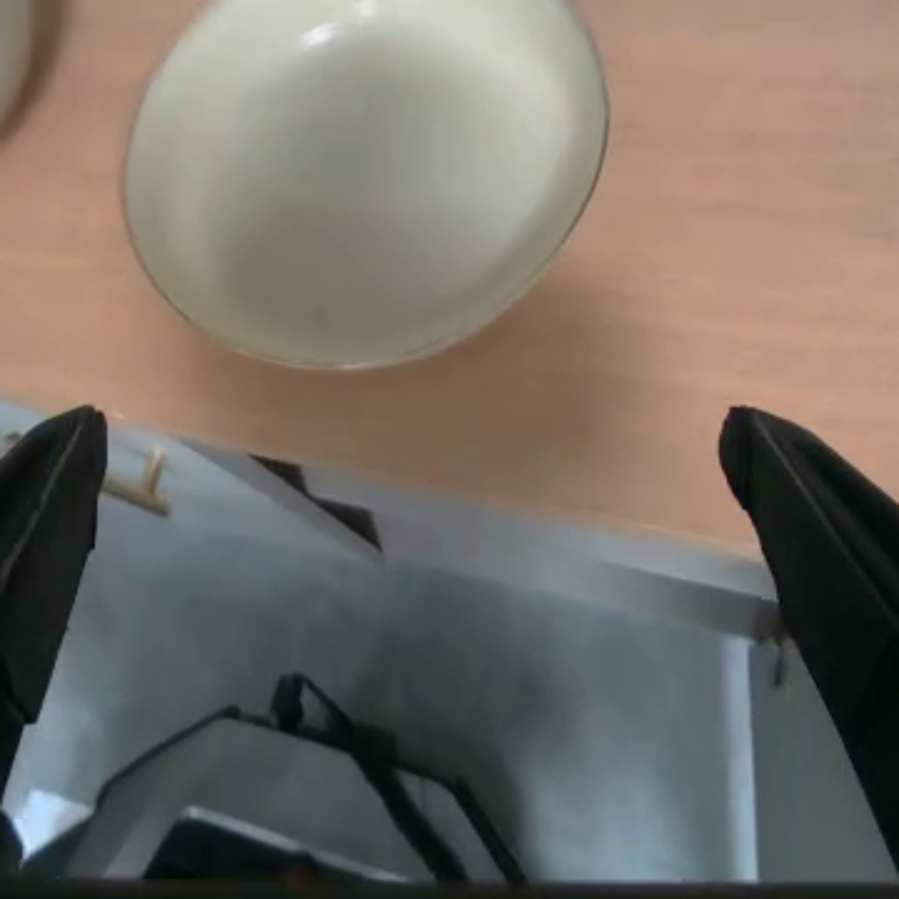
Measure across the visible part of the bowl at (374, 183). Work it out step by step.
Actual size: about 14.7 cm
Edges: (126, 183), (593, 183)
Size in pixels = 593 - 126 = 467 px
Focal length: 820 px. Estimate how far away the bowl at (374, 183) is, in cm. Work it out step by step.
Distance from the camera = focal length * actual size / size in pixels = 820 * 14.7 / 467 = 25.8 cm
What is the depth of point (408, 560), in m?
0.98
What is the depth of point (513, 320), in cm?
25.4
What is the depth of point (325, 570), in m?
1.02
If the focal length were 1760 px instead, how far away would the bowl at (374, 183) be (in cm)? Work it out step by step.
Distance from the camera = focal length * actual size / size in pixels = 1760 * 14.7 / 467 = 55.4 cm
